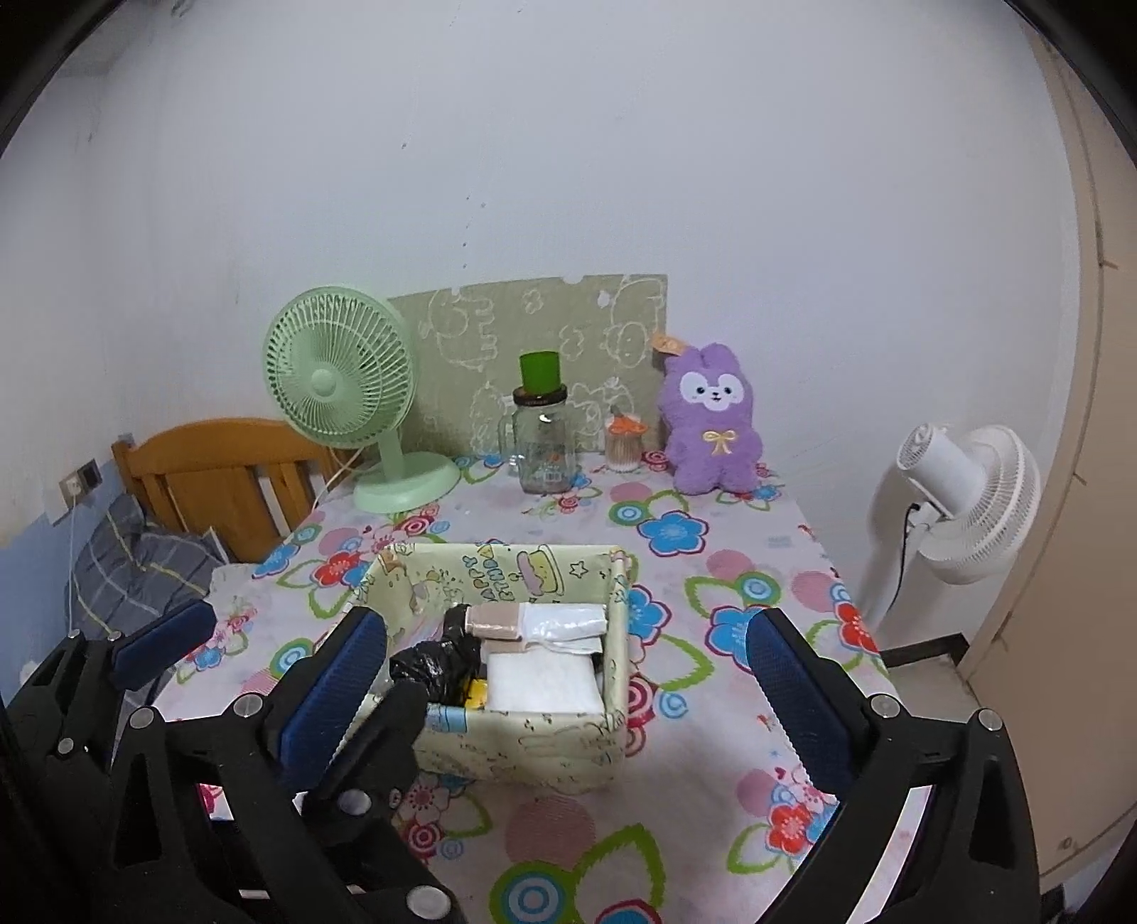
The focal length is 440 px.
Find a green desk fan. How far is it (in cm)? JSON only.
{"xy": [342, 384], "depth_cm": 46.0}
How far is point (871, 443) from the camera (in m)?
0.665
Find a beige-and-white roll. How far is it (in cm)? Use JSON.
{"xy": [541, 622], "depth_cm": 27.5}
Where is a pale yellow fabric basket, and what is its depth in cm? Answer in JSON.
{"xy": [526, 754], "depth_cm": 21.5}
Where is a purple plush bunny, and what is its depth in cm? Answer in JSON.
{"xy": [711, 420], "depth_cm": 55.8}
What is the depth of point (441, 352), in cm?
67.0
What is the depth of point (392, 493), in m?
0.605
